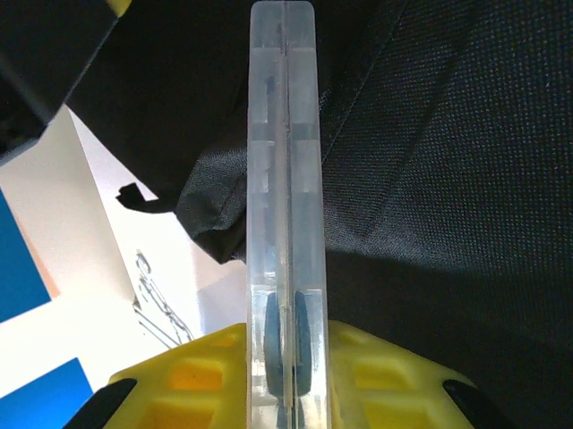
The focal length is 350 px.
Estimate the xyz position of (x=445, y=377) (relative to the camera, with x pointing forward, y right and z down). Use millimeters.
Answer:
(64, 29, 30)

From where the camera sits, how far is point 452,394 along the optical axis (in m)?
0.06

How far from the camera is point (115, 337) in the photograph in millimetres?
709

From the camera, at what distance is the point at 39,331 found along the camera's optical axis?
2.024 ft

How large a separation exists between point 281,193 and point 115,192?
21.33 inches

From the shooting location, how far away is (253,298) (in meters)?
0.07

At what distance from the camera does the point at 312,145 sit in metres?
0.08

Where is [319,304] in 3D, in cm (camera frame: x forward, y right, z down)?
(7.1, 0.7, 1.8)

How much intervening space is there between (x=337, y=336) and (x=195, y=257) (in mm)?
337

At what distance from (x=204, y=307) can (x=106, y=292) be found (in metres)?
0.36

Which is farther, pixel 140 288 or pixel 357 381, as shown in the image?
pixel 140 288

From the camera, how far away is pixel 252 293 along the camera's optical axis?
7.2 cm

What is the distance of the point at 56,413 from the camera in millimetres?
650

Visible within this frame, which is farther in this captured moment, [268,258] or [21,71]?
[21,71]

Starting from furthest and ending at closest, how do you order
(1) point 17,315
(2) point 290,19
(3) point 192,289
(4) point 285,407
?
(1) point 17,315 > (3) point 192,289 > (2) point 290,19 > (4) point 285,407

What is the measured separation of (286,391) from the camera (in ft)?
0.22

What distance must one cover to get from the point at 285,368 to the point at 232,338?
0.058ft

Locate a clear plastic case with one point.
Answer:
(283, 179)
